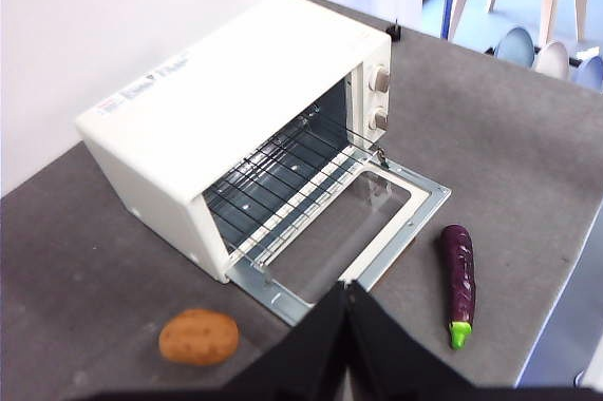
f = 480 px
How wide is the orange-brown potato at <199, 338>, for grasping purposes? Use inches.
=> 2.5 in or so.
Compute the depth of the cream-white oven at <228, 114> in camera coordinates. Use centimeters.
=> Roughly 55.2 cm.
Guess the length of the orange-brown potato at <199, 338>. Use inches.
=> Around 3.7 in, longest side.
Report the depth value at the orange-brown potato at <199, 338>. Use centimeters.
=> Its depth is about 55.2 cm.
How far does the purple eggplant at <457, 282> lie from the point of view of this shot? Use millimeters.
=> 605 mm.
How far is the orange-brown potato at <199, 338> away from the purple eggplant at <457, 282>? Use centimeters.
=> Straight line: 31.9 cm.
